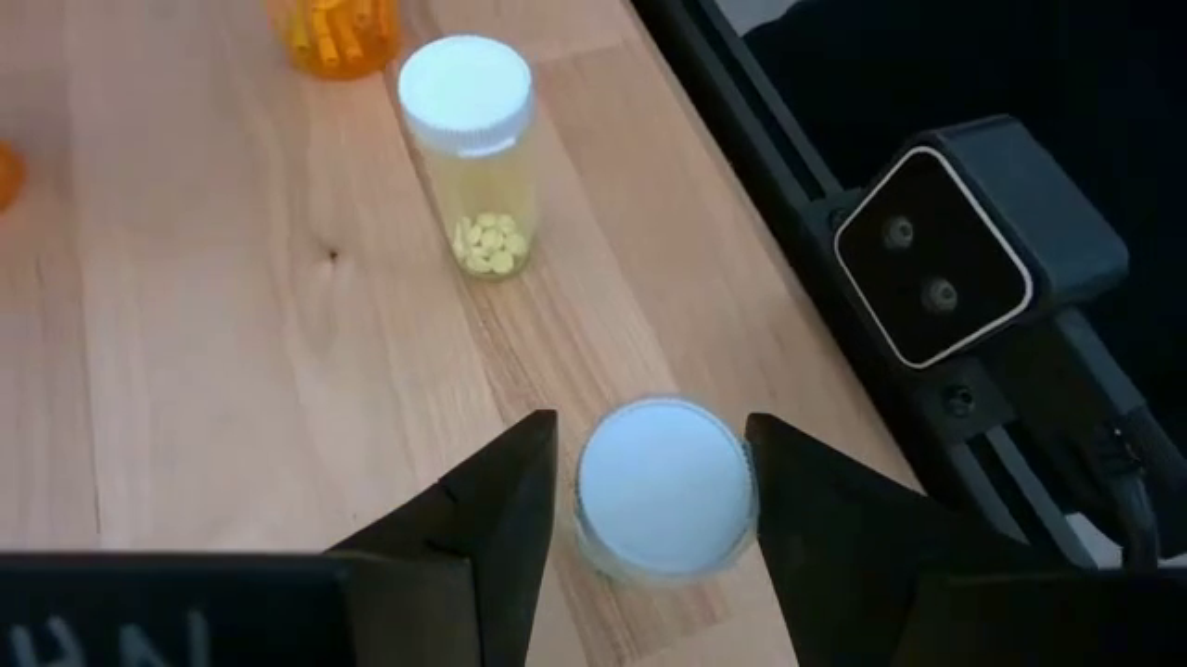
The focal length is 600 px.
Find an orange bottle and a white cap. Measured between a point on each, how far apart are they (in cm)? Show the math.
Orange bottle: pixel (340, 36), depth ≈ 18.9 cm
White cap: pixel (464, 86), depth ≈ 12.1 cm
Offset in the image plane ≈ 7.2 cm
Depth offset = 18.9 − 12.1 = 6.8 cm
Total distance = √(offset in the image plane² + depth offset²) = √(7.2² + 6.8²) = 9.9 cm
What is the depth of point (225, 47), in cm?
20.4
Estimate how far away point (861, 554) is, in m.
0.068
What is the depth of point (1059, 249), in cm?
11.9
